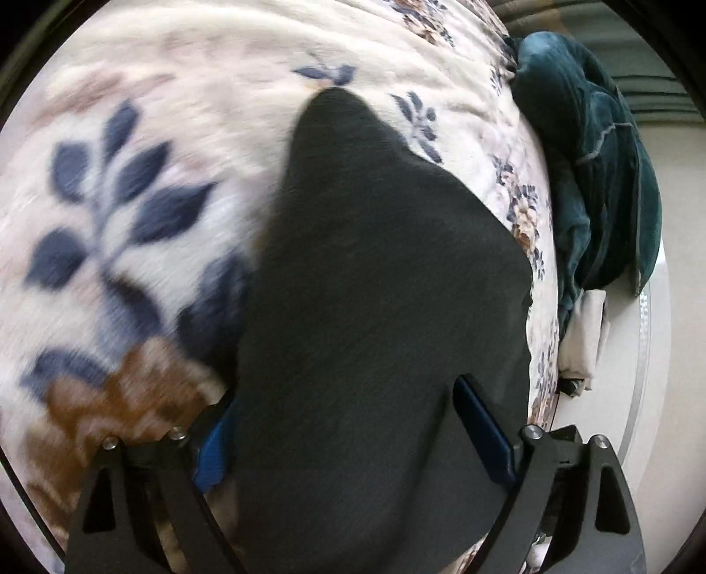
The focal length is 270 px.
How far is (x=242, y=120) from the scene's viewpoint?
0.082m

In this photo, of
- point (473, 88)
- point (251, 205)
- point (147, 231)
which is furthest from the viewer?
point (473, 88)

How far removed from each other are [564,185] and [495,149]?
1.103 ft

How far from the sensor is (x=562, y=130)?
1.168ft

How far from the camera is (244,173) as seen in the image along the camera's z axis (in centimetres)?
8.6

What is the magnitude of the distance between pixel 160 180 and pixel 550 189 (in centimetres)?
63.5

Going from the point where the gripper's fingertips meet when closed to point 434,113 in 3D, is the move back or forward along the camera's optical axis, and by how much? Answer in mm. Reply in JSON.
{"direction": "forward", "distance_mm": 40}

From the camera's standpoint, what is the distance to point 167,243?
69 mm

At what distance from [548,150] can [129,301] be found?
702 mm

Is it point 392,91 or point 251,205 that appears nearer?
point 251,205

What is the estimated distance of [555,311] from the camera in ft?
1.509

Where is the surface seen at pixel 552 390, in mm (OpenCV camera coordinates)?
(494, 235, 528)

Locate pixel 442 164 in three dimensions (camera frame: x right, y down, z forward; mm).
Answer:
(64, -101, 181)

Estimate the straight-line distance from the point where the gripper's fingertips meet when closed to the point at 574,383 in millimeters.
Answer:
747

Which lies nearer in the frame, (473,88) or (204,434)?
(204,434)

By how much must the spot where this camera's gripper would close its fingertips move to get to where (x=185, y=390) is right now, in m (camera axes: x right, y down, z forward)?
(-0.059, -0.003, -0.055)

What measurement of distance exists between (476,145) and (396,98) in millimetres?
120

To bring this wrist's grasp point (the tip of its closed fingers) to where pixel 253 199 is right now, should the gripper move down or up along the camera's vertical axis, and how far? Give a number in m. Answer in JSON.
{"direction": "up", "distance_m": 0.071}

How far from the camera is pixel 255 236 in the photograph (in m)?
0.091

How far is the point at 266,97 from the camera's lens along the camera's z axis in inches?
3.45

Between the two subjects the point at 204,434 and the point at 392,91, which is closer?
the point at 204,434

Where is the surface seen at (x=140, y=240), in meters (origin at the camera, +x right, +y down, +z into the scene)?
(-0.068, -0.018, 0.063)

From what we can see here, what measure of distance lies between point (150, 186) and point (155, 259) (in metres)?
0.025

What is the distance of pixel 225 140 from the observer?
0.260 feet

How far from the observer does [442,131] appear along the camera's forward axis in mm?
179

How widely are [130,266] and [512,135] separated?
17.59 inches

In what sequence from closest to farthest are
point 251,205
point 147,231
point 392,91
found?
point 147,231 < point 251,205 < point 392,91
